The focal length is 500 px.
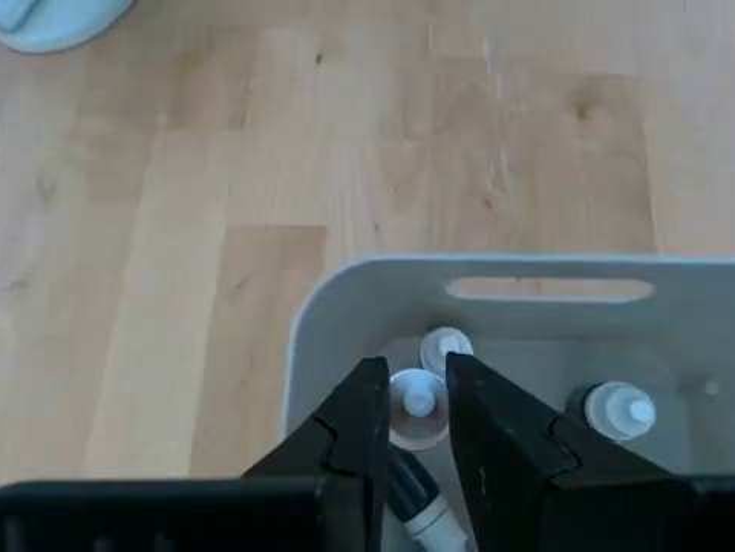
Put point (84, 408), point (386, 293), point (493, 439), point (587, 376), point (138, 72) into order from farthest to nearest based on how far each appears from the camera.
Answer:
point (138, 72) → point (84, 408) → point (587, 376) → point (386, 293) → point (493, 439)

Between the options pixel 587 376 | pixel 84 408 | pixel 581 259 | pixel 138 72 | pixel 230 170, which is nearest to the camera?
pixel 581 259

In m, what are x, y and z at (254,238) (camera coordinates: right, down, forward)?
(-0.053, -0.017, 0.232)

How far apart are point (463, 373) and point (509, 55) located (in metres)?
0.208

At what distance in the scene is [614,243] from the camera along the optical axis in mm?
212

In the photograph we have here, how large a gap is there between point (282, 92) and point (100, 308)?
139 millimetres

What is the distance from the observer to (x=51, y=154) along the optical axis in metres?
0.262

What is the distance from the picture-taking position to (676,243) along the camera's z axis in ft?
0.686

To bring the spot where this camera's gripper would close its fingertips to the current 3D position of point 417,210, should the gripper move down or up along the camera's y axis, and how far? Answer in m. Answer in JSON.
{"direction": "up", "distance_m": 0.050}

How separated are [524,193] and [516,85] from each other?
0.059 meters

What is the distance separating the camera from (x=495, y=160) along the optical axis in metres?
0.231

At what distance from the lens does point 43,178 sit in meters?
0.257

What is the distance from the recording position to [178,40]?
10.91 inches

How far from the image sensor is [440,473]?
0.188m

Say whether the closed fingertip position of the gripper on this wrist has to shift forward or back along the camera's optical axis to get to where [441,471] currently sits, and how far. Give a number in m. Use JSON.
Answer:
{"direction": "forward", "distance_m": 0.079}

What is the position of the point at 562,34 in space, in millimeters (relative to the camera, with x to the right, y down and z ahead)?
(99, -122, 250)

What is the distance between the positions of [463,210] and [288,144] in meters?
0.092

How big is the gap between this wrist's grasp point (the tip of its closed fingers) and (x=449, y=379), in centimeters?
1.1

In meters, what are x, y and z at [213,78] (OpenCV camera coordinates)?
(-0.082, -0.105, 0.265)

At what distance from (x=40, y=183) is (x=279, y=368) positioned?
0.543ft

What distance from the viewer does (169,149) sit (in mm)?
254

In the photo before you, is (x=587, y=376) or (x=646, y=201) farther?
(x=646, y=201)

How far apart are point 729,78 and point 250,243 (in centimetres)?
23.7

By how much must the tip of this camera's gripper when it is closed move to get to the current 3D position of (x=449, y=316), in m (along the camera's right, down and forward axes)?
(0.019, -0.006, 0.065)

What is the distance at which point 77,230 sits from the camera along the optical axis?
0.803 ft
